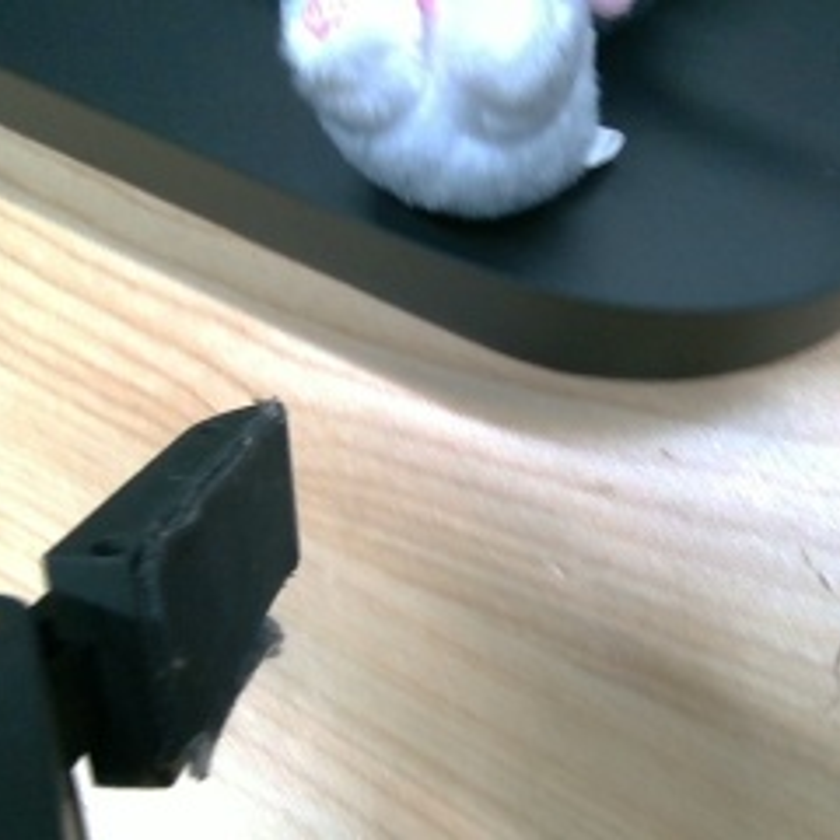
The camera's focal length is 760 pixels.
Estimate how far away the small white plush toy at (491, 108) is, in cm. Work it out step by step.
True size: about 4.9 cm
Opposite edges: (313, 108), (596, 108)
Apparent size = 596 - 313 = 283 px
Depth = focal length * true size / apparent size = 760 * 4.9 / 283 = 13.2 cm
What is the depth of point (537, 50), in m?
0.116
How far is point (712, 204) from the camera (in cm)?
16.1
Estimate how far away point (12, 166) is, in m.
0.167
